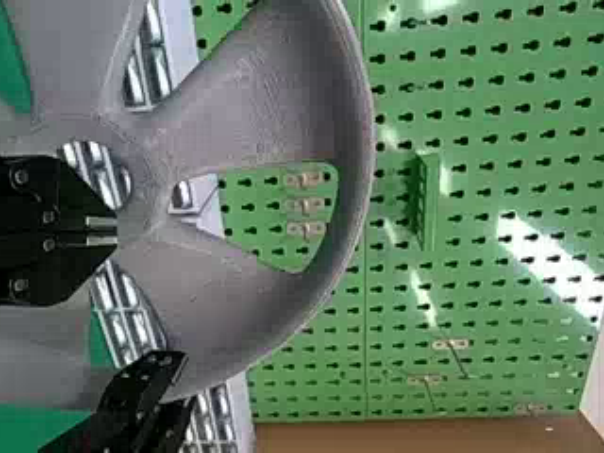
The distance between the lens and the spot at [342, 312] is 88.7 cm.
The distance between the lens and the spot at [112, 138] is 18.1 cm.
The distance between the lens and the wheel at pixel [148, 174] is 18.9 cm.
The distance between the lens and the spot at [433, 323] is 89.7 cm.
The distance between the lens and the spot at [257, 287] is 25.9 cm.
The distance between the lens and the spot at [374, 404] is 99.0 cm.
